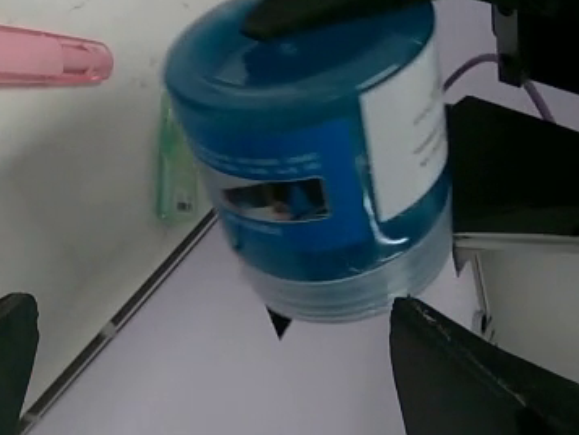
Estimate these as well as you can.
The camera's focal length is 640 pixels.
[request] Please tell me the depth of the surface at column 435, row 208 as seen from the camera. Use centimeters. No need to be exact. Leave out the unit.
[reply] 16
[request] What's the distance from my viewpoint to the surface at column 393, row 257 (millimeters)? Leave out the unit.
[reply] 161
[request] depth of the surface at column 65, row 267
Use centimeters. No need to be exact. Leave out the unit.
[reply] 33
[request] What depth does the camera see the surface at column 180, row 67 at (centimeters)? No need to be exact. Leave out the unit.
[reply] 15
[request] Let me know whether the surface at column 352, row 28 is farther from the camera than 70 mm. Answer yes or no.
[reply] Yes.
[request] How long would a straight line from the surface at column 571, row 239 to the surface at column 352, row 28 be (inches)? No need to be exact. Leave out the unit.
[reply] 4
